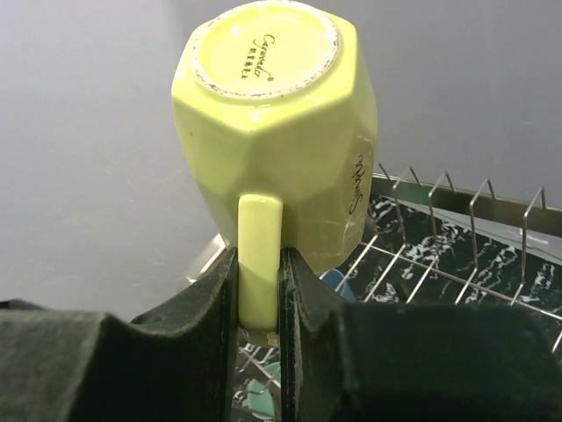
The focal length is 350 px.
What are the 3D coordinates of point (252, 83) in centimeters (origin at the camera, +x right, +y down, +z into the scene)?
(-0.9, -3.9, 10.2)

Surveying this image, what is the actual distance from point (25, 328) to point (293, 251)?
106mm

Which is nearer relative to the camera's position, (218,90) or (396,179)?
(218,90)

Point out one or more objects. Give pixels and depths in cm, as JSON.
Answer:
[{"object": "pale yellow mug", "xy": [277, 132], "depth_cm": 9.9}, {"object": "chrome dish rack", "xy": [457, 237], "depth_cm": 64.6}]

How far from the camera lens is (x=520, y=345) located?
0.106 feet

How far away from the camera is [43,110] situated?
0.524 meters

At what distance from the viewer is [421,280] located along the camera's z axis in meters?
0.622

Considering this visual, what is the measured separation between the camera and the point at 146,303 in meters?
0.722

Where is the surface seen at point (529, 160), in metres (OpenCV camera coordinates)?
(0.343, -0.074, 0.473)

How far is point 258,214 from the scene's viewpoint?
4.46 inches

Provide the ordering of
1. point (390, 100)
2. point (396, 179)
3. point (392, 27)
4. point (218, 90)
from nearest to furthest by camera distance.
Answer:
1. point (218, 90)
2. point (396, 179)
3. point (392, 27)
4. point (390, 100)

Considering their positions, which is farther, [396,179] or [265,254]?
[396,179]

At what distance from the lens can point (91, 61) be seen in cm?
53.1

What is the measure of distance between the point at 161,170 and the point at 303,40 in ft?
1.905

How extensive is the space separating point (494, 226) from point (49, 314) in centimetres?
71.4

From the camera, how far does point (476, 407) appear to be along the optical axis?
2.9cm

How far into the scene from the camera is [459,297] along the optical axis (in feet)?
1.867

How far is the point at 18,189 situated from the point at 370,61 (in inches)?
23.85
